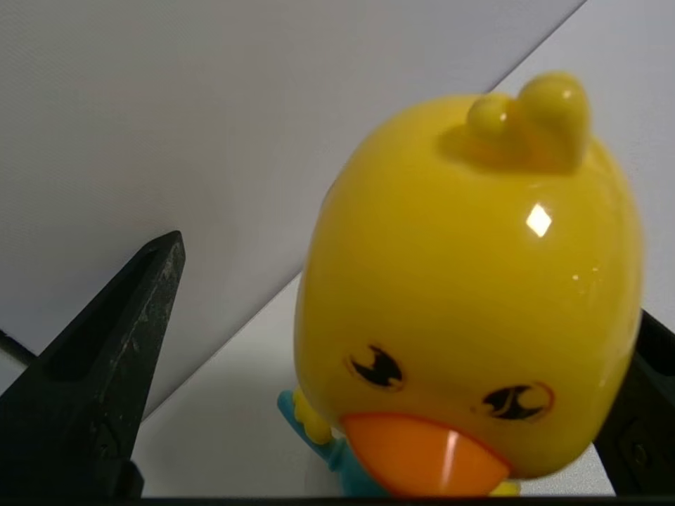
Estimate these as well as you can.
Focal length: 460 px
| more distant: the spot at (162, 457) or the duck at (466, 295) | The spot at (162, 457) |
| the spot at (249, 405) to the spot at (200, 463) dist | 1 inch |
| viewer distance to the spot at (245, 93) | 5 inches |
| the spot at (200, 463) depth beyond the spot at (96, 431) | 3 inches |
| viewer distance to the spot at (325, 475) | 6 inches |
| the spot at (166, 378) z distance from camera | 6 inches |
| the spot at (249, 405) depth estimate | 6 inches |
